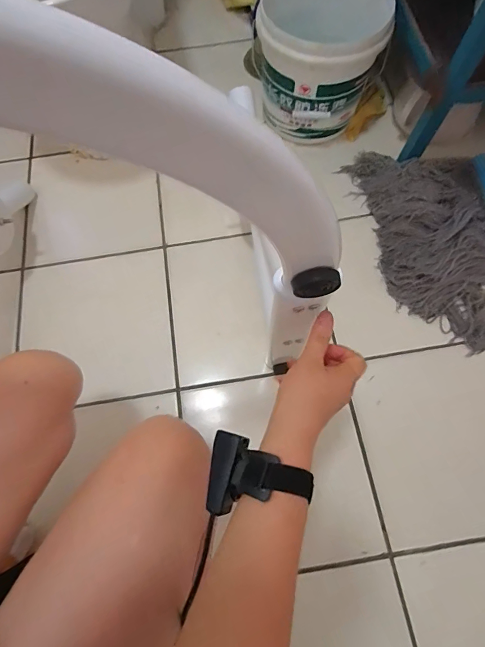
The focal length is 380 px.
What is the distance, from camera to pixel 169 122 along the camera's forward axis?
0.476ft

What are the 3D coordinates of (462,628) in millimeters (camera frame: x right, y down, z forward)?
(325, 446, 605)

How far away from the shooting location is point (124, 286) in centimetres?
77.8

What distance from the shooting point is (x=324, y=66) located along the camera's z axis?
65.5 centimetres

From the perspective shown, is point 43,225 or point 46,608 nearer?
point 46,608

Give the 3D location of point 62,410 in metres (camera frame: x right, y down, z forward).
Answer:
(-0.201, 0.094, 0.425)

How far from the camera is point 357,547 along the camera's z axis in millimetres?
632

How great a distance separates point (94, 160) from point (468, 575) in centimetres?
108.9

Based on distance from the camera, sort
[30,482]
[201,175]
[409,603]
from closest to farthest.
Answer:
[201,175] → [30,482] → [409,603]

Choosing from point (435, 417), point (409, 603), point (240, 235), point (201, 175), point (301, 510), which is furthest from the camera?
point (240, 235)

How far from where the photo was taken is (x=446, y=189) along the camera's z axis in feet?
2.484

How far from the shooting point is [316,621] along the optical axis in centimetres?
59.6

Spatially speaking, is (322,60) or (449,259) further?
(449,259)

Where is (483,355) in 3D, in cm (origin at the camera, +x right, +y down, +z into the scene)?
(44.8, 5.5, 71.7)

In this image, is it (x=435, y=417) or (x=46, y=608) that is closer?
(x=46, y=608)

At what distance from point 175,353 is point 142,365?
6.7 centimetres

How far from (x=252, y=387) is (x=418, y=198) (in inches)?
19.60

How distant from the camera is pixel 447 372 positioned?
708mm

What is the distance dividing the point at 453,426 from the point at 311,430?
460 mm

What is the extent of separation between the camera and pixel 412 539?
0.637 metres

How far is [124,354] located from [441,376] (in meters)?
0.596

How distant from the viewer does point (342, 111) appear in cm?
77.7

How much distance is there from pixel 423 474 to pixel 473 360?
228mm
